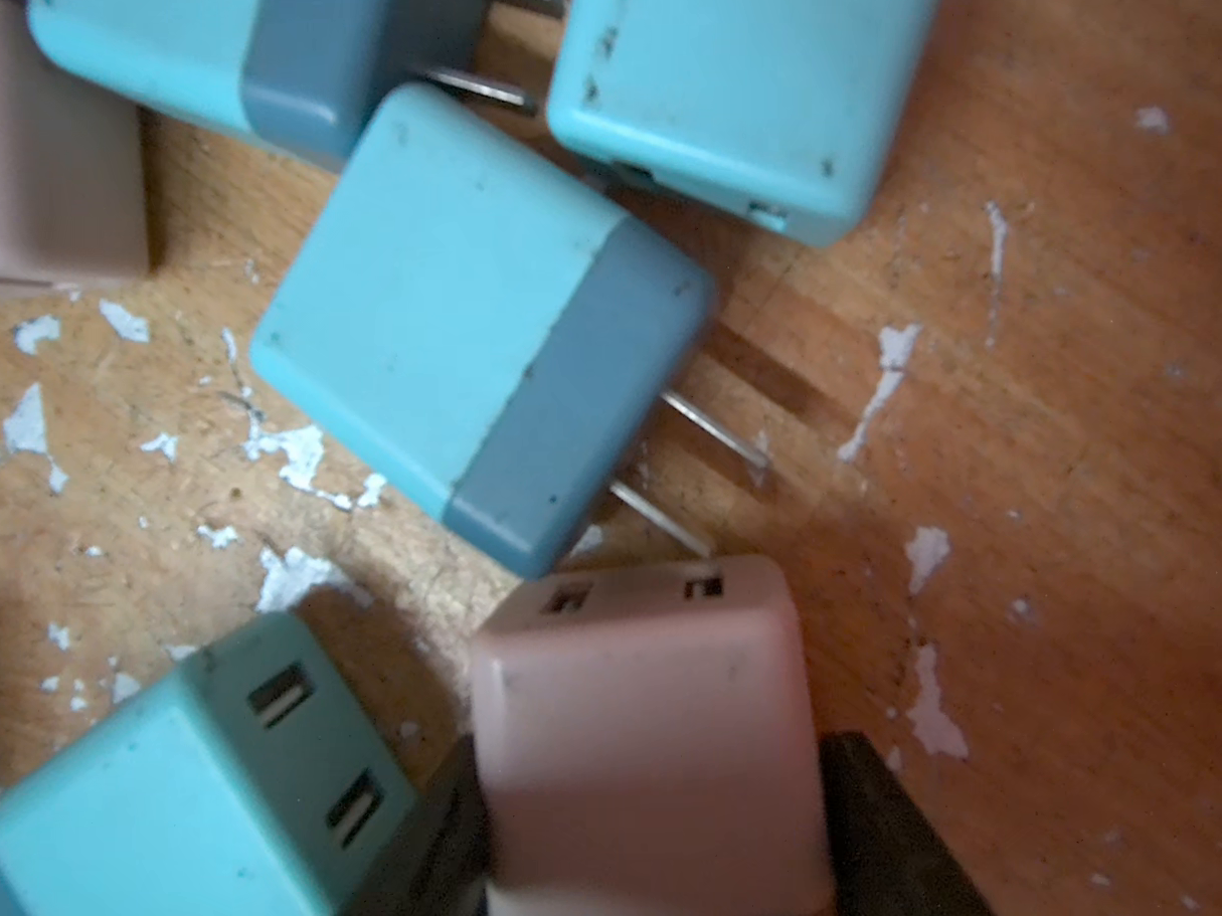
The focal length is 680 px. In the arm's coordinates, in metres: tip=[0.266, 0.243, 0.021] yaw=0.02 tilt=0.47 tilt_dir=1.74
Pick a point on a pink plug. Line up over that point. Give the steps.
Pink plug: pixel (643, 688)
Spot straight below the gripper: (665, 771)
Error right in the image ≈ -0.002 m
Error up in the image ≈ 0.018 m
Image right, in the arm's axes = (cos(yaw), sin(yaw)) = (cos(0.02), sin(0.02)) = (1.000, 0.020)
Image up, in the arm's axes = (-sin(yaw), cos(yaw)) = (-0.020, 1.000)
Move = error right · image right + error up · image up = -0.002 · (1.000, 0.020) + 0.018 · (-0.020, 1.000) = (-0.002, 0.018) m
Target = tip + move = (0.266, 0.243) + (-0.002, 0.018) = (0.264, 0.261) m
Length of the move = √((-0.002)² + 0.018²) = 0.018 m
Lined up already (within 0.02 m)? 0.018 < 0.02, so yes
